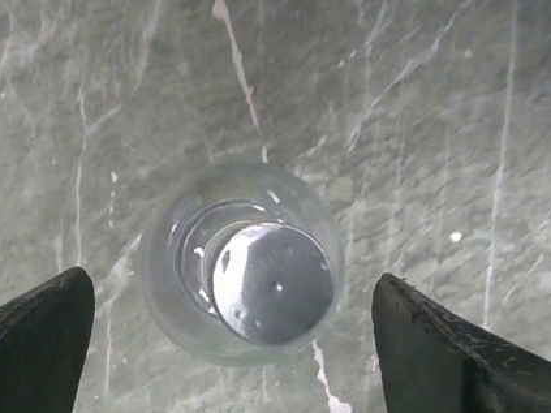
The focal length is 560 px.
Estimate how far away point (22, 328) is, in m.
0.104
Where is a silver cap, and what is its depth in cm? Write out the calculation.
Position in the image: (270, 276)
Endpoints: (228, 239), (315, 326)
Size in the image = sqrt((315 - 228)^2 + (326 - 239)^2) = 123 px
Actual size: about 3.2 cm
Distance from the camera = focal length * actual size / size in the image = 560 * 3.2 / 123 = 14.6 cm
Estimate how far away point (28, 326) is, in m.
0.106
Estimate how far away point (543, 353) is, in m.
0.400
